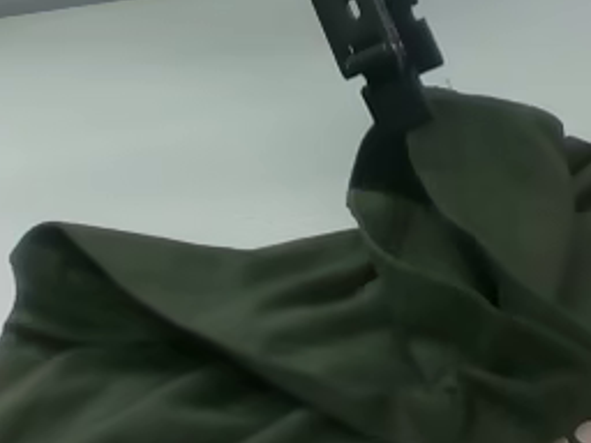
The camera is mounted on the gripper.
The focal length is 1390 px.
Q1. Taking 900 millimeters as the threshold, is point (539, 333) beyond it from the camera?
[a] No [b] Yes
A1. [a] No

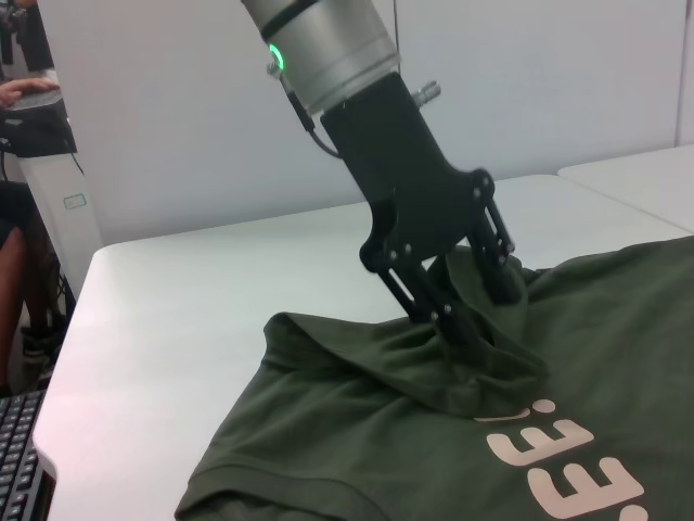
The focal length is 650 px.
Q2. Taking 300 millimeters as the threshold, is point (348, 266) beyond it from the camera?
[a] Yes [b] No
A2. [a] Yes

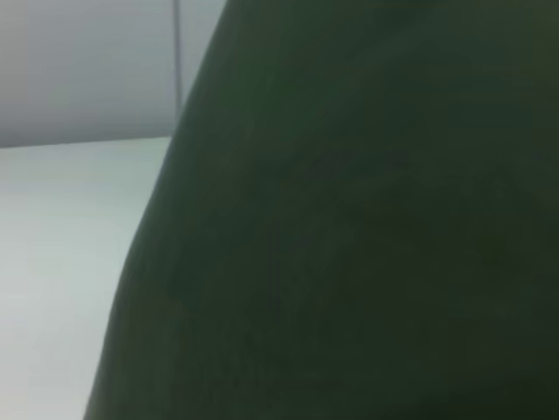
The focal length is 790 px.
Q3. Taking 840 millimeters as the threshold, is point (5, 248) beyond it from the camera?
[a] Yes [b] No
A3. [b] No

